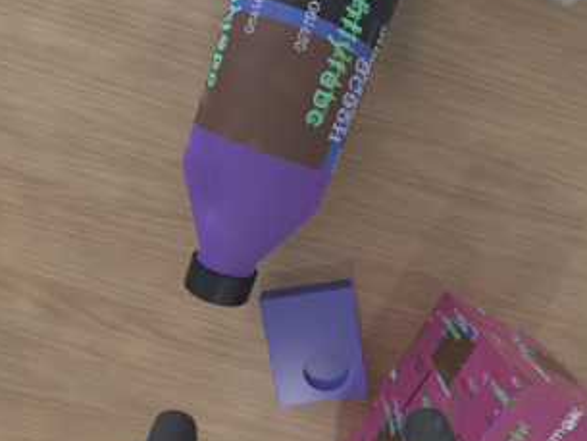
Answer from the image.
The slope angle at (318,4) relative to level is 7°.
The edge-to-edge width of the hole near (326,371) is 2.4 centimetres.
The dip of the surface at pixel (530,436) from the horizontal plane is 0°.
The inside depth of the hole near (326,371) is 0.5 centimetres.
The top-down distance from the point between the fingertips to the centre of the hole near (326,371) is 4.5 centimetres.
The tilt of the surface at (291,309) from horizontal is 0°.
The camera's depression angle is 77°.
